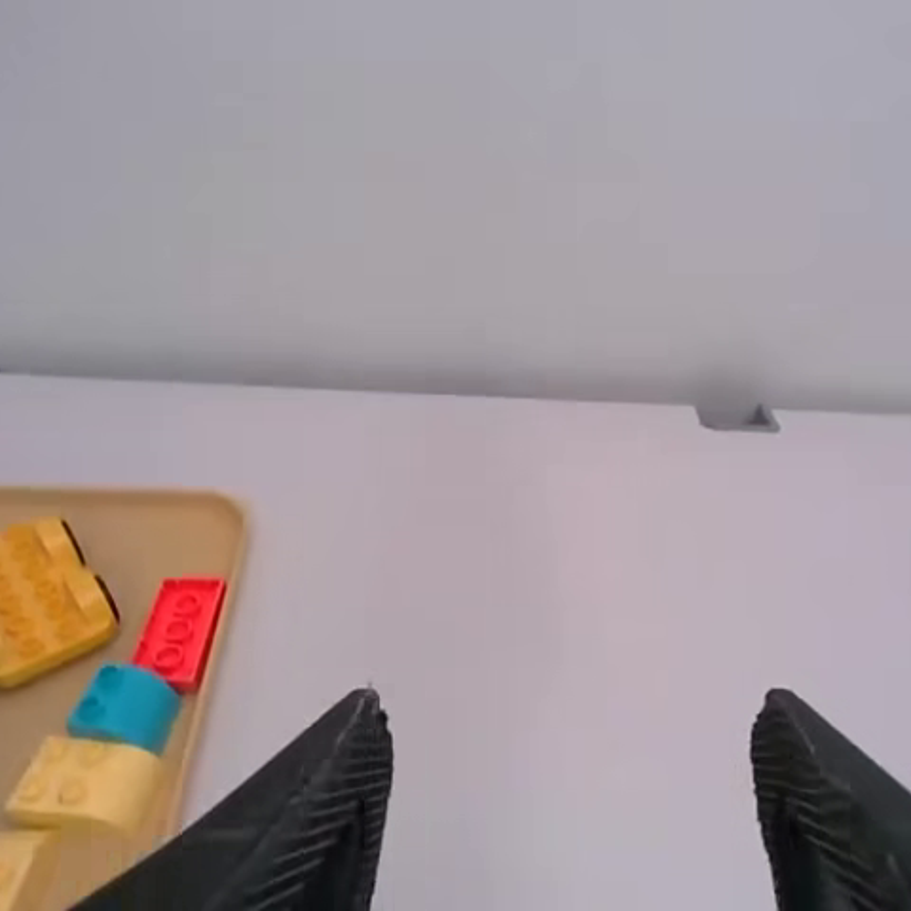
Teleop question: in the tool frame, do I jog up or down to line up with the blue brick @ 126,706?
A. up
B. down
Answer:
B. down
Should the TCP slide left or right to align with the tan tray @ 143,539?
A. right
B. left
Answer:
B. left
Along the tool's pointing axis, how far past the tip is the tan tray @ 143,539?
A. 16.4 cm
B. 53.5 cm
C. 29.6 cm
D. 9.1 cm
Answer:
C. 29.6 cm
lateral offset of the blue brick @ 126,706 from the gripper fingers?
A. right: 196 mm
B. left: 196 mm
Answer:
B. left: 196 mm
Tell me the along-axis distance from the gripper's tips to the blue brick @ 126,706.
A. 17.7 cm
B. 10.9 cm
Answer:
A. 17.7 cm
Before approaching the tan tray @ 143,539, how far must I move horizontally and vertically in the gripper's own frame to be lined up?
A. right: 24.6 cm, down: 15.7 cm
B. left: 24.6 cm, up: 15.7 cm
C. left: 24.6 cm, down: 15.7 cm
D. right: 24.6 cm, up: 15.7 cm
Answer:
C. left: 24.6 cm, down: 15.7 cm
